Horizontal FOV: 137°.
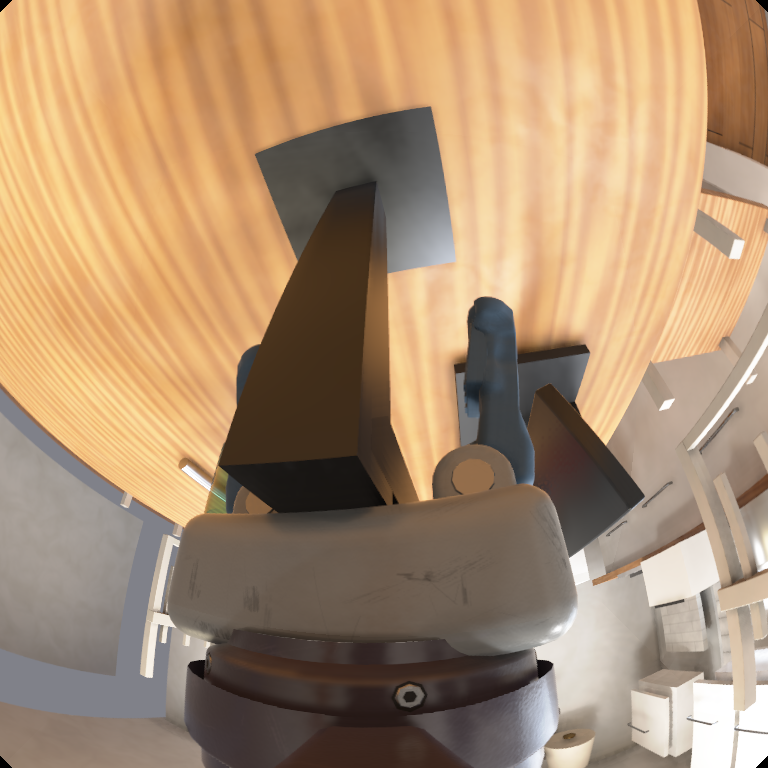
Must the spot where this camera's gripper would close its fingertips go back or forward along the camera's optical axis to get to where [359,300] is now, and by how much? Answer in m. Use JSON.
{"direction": "back", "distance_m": 0.053}

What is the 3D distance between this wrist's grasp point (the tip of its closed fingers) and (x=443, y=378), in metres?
0.17

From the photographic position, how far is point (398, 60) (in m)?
0.10

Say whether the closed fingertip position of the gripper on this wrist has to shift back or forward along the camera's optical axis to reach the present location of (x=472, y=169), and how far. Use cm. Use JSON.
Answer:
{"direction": "forward", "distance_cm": 2.9}

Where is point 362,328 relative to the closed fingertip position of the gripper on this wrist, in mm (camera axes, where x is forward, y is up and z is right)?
(-60, -6, 1)

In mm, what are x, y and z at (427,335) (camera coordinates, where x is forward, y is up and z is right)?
(243, 37, 33)

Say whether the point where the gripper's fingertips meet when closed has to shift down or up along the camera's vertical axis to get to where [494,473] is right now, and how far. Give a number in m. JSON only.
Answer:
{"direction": "down", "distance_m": 0.035}

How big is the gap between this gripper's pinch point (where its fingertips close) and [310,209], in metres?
0.11

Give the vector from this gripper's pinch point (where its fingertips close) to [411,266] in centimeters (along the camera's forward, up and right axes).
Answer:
(7.6, 6.0, 2.3)

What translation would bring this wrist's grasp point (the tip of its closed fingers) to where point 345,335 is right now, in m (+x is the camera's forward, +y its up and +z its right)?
(-0.060, -0.007, -0.002)

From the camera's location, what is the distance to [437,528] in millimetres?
44

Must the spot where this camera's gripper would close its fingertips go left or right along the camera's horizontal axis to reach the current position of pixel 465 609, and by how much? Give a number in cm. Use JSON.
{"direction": "right", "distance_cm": 1.6}

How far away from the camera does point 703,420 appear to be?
373 mm

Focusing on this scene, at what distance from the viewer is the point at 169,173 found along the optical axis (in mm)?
140

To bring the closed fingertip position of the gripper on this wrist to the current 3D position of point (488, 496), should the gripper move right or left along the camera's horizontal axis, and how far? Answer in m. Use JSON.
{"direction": "right", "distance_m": 0.021}

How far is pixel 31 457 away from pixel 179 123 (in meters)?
4.81

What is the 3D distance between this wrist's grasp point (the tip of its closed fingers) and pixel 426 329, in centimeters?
12.6

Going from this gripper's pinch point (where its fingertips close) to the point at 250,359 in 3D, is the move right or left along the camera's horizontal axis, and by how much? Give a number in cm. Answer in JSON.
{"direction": "left", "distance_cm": 4.4}

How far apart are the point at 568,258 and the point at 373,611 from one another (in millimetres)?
233

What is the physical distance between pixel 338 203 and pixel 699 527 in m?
1.59
